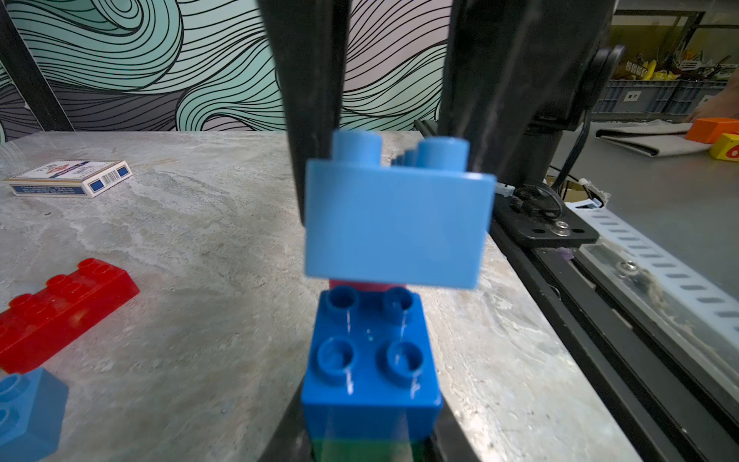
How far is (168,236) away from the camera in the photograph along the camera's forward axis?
0.22 m

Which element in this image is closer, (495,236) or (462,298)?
(462,298)

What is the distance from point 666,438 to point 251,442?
180 mm

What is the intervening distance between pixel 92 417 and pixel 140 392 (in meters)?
0.02

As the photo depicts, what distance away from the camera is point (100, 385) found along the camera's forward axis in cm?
13.0

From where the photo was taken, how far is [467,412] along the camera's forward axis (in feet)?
0.39

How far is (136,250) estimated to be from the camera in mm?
211

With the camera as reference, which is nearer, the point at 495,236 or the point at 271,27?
the point at 271,27

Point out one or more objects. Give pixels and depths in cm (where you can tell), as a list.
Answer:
- green brick (368, 449)
- red brick (60, 304): 14.8 cm
- light blue brick (399, 228)
- dark blue brick (372, 360): 6.2 cm

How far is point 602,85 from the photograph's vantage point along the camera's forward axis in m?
0.20

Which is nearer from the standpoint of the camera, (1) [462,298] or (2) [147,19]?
(1) [462,298]

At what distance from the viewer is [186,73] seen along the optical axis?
492 mm

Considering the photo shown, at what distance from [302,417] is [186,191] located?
0.30 metres

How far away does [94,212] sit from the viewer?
0.846 feet

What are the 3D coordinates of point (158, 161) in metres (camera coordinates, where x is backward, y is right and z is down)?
(-0.361, -0.288, -0.097)

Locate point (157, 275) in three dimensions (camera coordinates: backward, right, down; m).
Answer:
(-0.187, -0.150, 0.027)

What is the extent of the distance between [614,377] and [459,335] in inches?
2.93

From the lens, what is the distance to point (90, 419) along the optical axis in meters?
0.12
